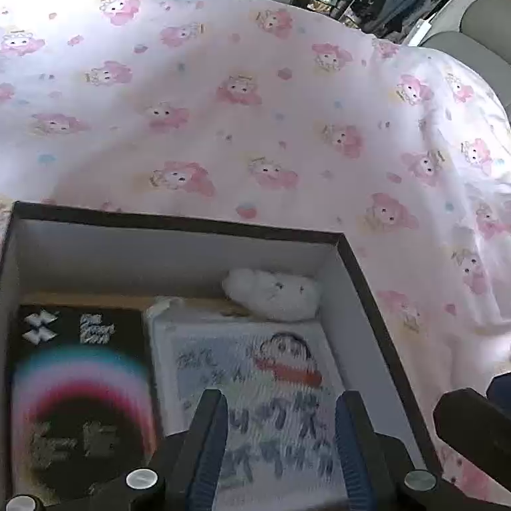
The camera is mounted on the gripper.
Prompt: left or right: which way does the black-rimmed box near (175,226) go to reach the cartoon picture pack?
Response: right

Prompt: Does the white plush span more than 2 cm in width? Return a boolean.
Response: true

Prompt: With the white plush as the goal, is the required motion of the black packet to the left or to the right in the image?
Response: right

